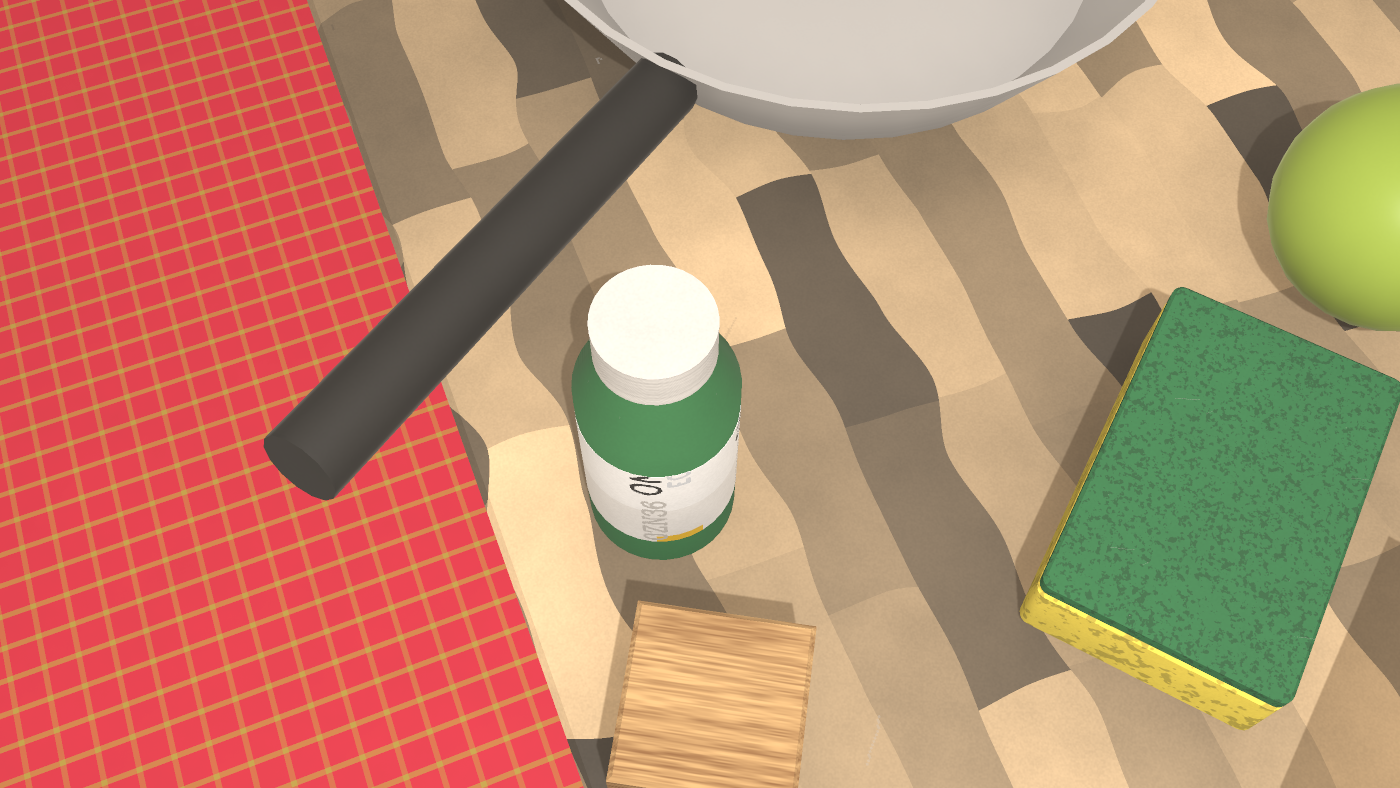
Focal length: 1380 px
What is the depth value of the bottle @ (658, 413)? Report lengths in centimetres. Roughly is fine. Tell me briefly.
Around 32 centimeters.
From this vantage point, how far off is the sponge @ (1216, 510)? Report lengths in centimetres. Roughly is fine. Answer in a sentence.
That's 37 centimeters.
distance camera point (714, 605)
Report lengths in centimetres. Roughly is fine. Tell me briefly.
Depth: 39 centimeters.
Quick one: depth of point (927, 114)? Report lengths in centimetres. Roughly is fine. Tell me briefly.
Looks like 42 centimeters.
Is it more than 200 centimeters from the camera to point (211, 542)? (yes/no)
No
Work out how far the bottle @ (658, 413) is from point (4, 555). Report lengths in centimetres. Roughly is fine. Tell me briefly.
About 106 centimeters apart.
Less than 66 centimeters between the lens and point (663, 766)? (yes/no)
Yes
